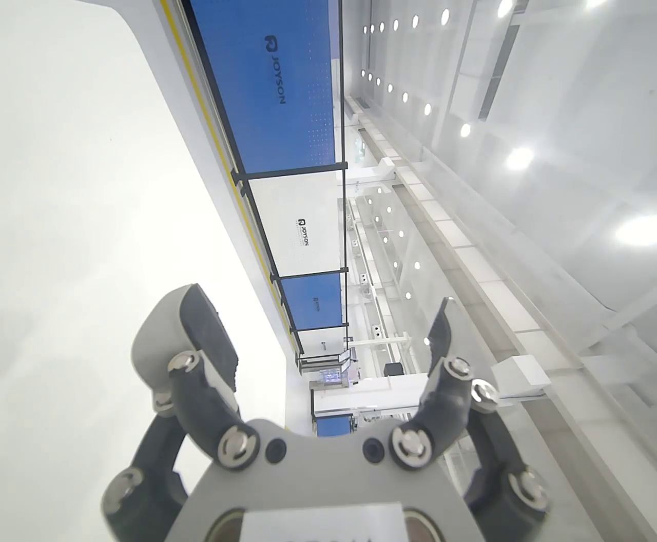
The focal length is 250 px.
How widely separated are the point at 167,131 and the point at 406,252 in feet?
21.341

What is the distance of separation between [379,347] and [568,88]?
5.534m

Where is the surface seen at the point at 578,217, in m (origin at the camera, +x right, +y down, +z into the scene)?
(3.210, -0.870, 2.840)

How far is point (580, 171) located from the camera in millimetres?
2679

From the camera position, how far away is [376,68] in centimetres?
667.1

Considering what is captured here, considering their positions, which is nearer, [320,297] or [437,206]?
[320,297]

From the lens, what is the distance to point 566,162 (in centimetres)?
281.3

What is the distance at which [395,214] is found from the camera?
6.733 metres

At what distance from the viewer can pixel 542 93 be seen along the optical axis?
290.4cm

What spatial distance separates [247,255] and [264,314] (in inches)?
71.76

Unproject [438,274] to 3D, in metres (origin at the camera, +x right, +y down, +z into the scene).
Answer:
(2.645, -0.262, 5.391)

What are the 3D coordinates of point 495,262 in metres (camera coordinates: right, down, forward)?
(3.137, -0.438, 4.249)

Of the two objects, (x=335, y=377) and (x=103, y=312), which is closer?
(x=103, y=312)

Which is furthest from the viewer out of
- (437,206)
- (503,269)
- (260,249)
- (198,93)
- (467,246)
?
(437,206)

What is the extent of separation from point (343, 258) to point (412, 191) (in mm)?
3918

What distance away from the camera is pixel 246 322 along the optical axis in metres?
0.579

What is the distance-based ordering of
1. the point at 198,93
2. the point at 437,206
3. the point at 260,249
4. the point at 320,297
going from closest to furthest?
1. the point at 198,93
2. the point at 260,249
3. the point at 320,297
4. the point at 437,206

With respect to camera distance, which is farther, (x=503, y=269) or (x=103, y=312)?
(x=503, y=269)

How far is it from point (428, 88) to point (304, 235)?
16.478 feet

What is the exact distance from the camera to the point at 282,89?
1.816 metres

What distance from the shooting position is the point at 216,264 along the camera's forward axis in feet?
1.491

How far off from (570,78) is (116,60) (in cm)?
445.7

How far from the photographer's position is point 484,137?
3910 mm
